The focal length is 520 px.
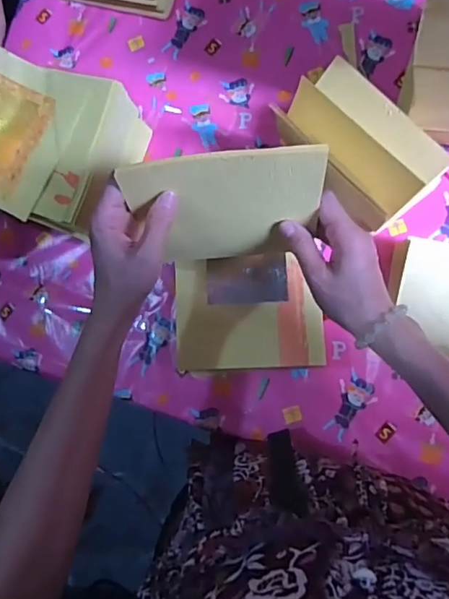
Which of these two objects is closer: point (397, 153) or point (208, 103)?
point (397, 153)

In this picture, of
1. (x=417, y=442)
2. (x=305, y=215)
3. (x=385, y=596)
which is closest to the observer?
(x=385, y=596)

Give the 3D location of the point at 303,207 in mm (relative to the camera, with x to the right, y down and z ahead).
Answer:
(67, -79, 442)

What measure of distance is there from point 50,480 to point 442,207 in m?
0.518

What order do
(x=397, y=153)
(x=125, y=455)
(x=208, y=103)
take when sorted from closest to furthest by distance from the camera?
(x=397, y=153) → (x=208, y=103) → (x=125, y=455)

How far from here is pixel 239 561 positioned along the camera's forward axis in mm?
333

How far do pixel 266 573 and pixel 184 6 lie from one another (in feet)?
2.186

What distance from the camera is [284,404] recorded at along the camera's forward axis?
0.640 meters

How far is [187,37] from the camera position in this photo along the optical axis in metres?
0.678

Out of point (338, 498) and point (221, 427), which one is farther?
point (221, 427)

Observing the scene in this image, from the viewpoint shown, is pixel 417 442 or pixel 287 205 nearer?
pixel 287 205

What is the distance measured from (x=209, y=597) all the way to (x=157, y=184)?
0.283 m

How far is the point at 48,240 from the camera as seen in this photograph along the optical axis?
27.29 inches

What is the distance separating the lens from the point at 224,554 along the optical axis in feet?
1.128

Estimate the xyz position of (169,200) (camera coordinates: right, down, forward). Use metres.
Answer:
(-0.045, -0.082, 0.423)

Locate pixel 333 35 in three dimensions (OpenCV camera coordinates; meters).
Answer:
(0.142, -0.342, 0.657)

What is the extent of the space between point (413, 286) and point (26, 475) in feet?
1.364

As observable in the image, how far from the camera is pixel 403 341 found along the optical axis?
412 millimetres

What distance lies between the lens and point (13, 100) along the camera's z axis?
55.5cm

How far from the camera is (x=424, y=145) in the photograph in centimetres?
52.6

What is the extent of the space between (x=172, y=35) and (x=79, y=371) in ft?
1.601

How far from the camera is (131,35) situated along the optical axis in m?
0.687

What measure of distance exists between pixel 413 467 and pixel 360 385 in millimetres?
105
